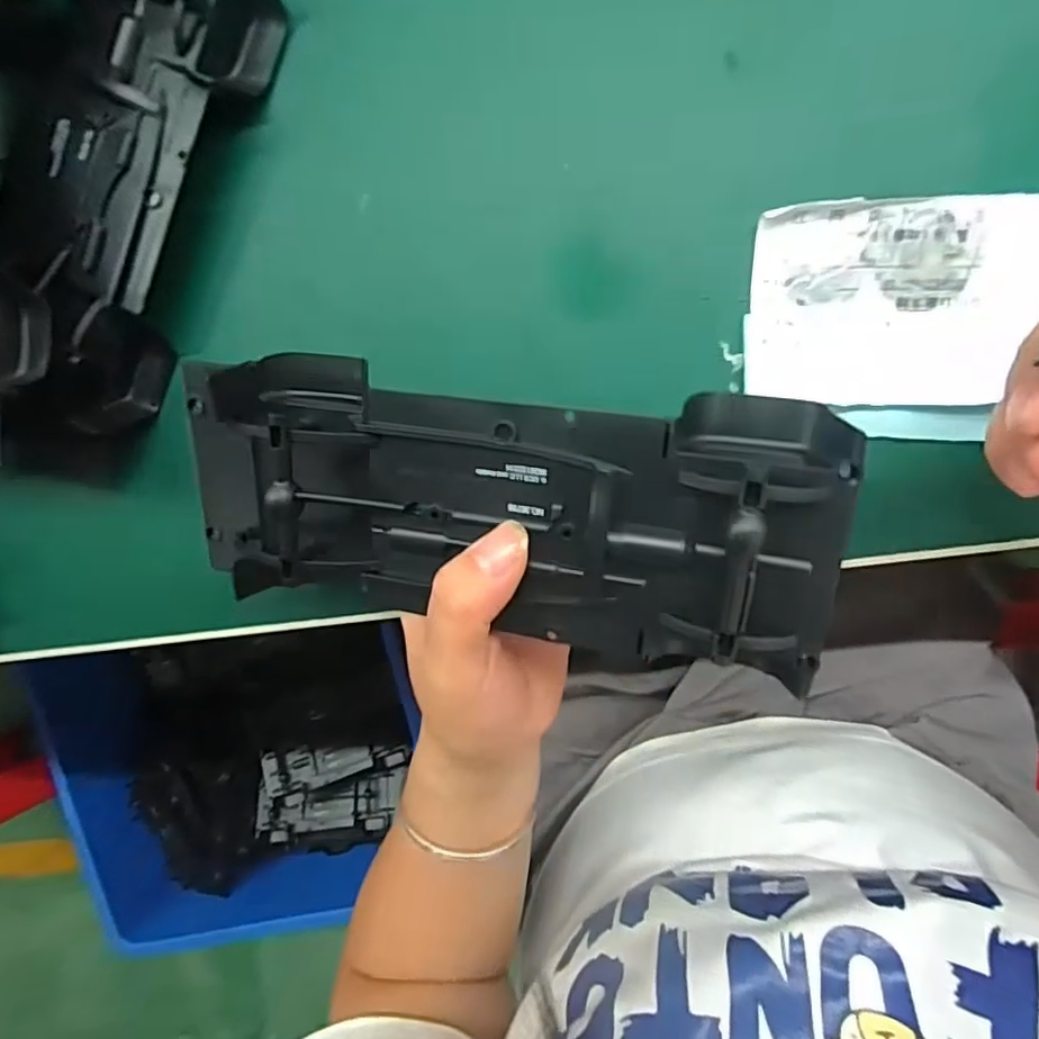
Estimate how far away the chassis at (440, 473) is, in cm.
17.8
